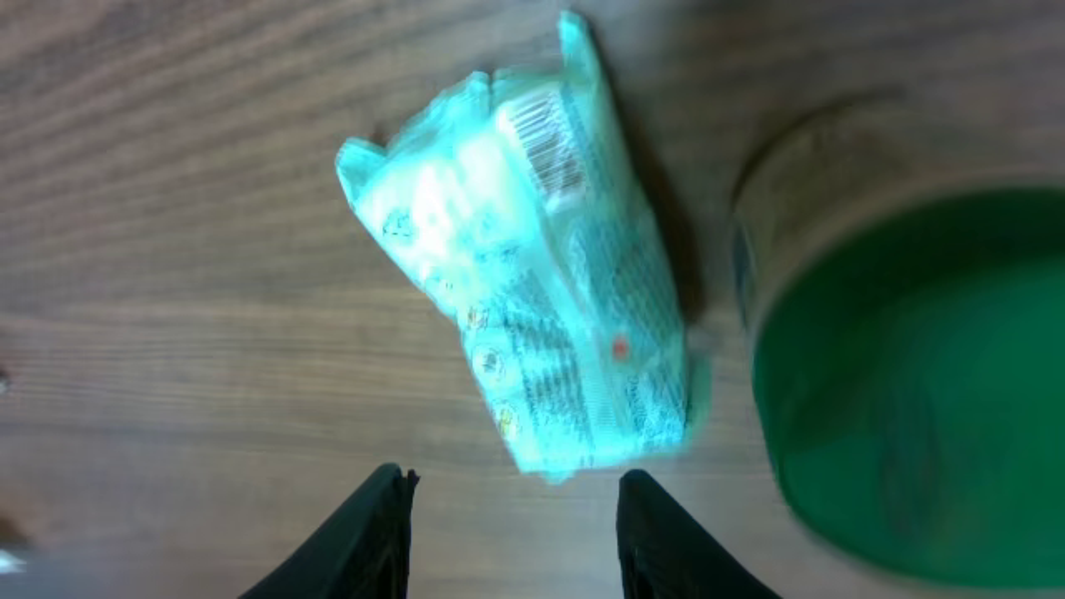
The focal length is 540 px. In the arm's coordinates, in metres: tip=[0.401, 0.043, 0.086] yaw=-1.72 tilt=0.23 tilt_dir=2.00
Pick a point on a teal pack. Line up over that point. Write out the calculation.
Teal pack: at (496, 200)
Spot straight below the gripper: (570, 320)
Error right in the picture: about -0.020 m
Error up in the picture: about 0.030 m
Picture right, in the arm's axes = (cos(yaw), sin(yaw)) = (cos(-1.72), sin(-1.72)) = (-0.149, -0.989)
Picture up, in the arm's axes = (-sin(yaw), cos(yaw)) = (0.989, -0.149)
Move = error right * picture right + error up * picture up = -0.020 * (-0.149, -0.989) + 0.030 * (0.989, -0.149) = (0.033, 0.015) m
New position = tip + move = (0.401, 0.043) + (0.033, 0.015) = (0.434, 0.058) m
Distance to move = sqrt(0.033^2 + 0.015^2) = 0.036 m
Lined up before the move (within 0.02 m)? 0.036 >= 0.02, so no
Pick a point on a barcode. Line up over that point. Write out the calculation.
Barcode: at (538, 118)
Spot straight below the gripper: (570, 320)
Error right in the picture: about -0.010 m
Error up in the picture: about 0.049 m
Picture right, in the arm's axes = (cos(yaw), sin(yaw)) = (cos(-1.72), sin(-1.72)) = (-0.149, -0.989)
Picture up, in the arm's axes = (-sin(yaw), cos(yaw)) = (0.989, -0.149)
Move = error right * picture right + error up * picture up = -0.010 * (-0.149, -0.989) + 0.049 * (0.989, -0.149) = (0.050, 0.003) m
New position = tip + move = (0.401, 0.043) + (0.050, 0.003) = (0.451, 0.046) m
Distance to move = sqrt(0.050^2 + 0.003^2) = 0.050 m
Lined up before the move (within 0.02 m)? 0.050 >= 0.02, so no
